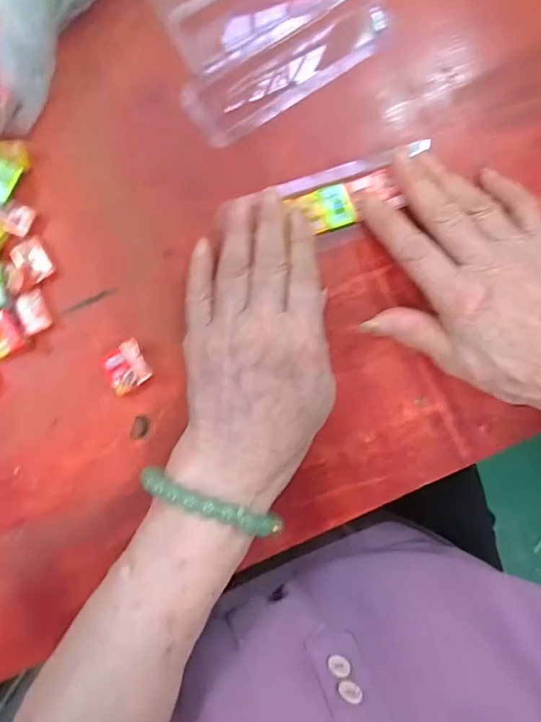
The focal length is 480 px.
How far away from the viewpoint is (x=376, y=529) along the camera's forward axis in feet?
1.279

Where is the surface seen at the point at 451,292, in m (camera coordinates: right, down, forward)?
(0.096, -0.038, 0.261)

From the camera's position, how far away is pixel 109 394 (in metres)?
0.284

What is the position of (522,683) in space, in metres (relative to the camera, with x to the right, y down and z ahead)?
(0.116, 0.149, 0.241)

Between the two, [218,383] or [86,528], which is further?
[86,528]

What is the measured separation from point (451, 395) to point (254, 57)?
24.1 centimetres

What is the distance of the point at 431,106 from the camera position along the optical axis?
0.962ft

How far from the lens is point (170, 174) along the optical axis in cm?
28.8

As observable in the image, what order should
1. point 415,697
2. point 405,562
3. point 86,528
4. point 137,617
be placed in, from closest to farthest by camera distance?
point 137,617 < point 415,697 < point 86,528 < point 405,562

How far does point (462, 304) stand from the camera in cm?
25.8

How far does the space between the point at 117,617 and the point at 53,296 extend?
0.177m

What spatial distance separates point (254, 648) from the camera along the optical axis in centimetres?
27.7

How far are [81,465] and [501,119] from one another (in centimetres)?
33.4

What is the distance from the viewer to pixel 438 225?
0.881 ft

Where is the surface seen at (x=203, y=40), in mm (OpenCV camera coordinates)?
(-42, -202, 284)

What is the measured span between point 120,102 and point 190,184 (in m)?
0.070

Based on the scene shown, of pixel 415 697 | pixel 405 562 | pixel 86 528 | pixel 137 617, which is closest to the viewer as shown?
pixel 137 617

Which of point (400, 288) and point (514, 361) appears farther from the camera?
point (400, 288)

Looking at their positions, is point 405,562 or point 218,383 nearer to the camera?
point 218,383

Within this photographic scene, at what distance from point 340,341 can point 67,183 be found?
19.5 centimetres

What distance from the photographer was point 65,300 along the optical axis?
0.280 meters

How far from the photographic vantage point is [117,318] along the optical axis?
0.289 metres

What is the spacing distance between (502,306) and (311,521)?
0.525ft
